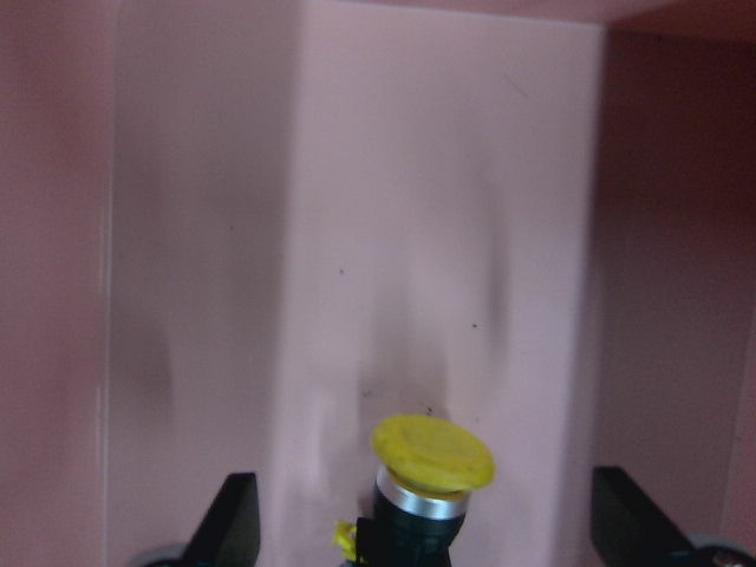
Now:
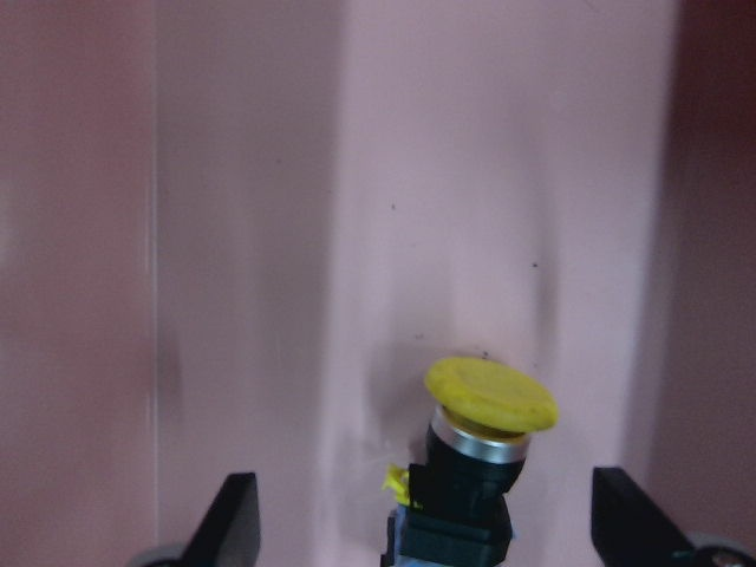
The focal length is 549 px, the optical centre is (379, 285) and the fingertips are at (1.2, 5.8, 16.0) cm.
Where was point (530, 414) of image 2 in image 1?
[468, 472]
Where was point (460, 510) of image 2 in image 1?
[404, 564]
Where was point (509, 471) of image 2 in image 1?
[450, 526]
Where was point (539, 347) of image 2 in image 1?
[480, 403]
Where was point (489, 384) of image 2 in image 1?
[430, 442]
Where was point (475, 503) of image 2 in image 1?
[418, 558]
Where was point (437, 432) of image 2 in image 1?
[382, 490]
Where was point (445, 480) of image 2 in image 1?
[389, 536]
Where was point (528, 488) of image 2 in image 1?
[471, 539]
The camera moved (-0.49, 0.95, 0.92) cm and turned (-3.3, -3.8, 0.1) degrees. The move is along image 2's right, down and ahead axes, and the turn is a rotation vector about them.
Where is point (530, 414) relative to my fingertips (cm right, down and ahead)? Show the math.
Match in image 1: (468, 472)
Lens distortion: small
Corrected for the turn = (468, 472) rotated by (3.3, 3.8, -0.1) degrees = (504, 439)
Disparity in x = 504 - 530 = -26 px
Pixels from centre = 504 - 379 = 125 px
Depth = (focal length · move right - pixels from centre · move ahead) / disparity = (549 · (-0.49) - 125 · 0.92) / (-26) = (-269.01 - 115) / (-26) = -384.01 / (-26) = 14.8 cm
Right of the camera = (x - centre x) · depth / focal length = (530 - 379) · 14.8 / 549 = 4.1 cm
Down from the camera = (y - centre y) · depth / focal length = (414 - 285) · 14.8 / 549 = 3.5 cm
From the fingertips = (right, down, depth) - fingertips = (4.1, 3.5, 14.8) - (1.2, 5.8, 16.0) = (2.9, -2.3, -1.2) cm
Between the fingers? no
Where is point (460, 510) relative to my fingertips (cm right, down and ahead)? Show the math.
Match in image 1: (404, 564)
Lens distortion: small
Corrected for the turn = (404, 564) rotated by (3.3, 3.8, -0.1) degrees = (440, 527)
Disparity in x = 440 - 460 = -20 px
Pixels from centre = 440 - 379 = 61 px
Depth = (focal length · move right - pixels from centre · move ahead) / disparity = (549 · (-0.49) - 61 · 0.92) / (-20) = (-269.01 - 56.12) / (-20) = -325.13 / (-20) = 16.3 cm
Right of the camera = (x - centre x) · depth / focal length = (460 - 379) · 16.3 / 549 = 2.4 cm
Down from the camera = (y - centre y) · depth / focal length = (510 - 285) · 16.3 / 549 = 6.7 cm
From the fingertips = (right, down, depth) - fingertips = (2.4, 6.7, 16.3) - (1.2, 5.8, 16.0) = (1.2, 0.9, 0.3) cm
Between the fingers? yes
